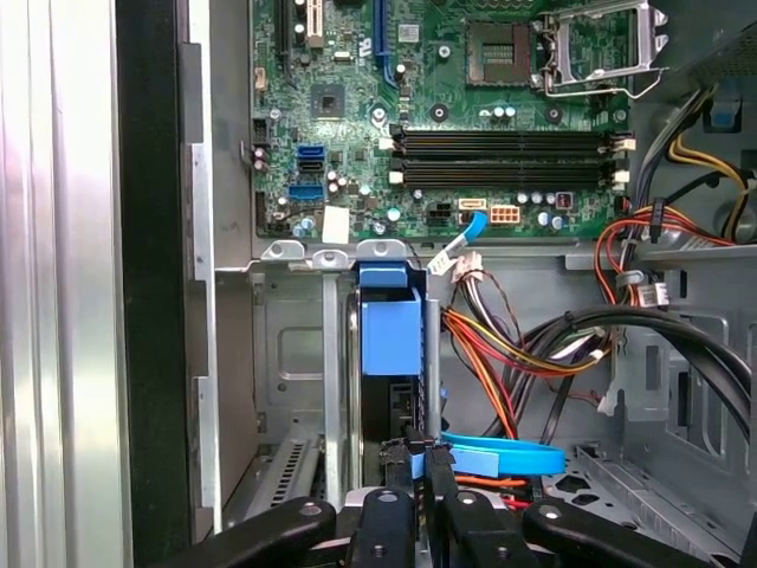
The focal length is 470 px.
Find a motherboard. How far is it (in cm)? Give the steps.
Location: (406, 115)
Edge pixels: (252, 120), (627, 120)
Span in the image = 627 − 252 = 375 px
Real span ≈ 24.3 cm
Depth = focal length × real span / span in the image = 470 × 24.3 / 375 = 30.5 cm
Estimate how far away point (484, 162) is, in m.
0.300
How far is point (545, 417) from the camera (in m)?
0.324
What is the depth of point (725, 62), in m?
0.258
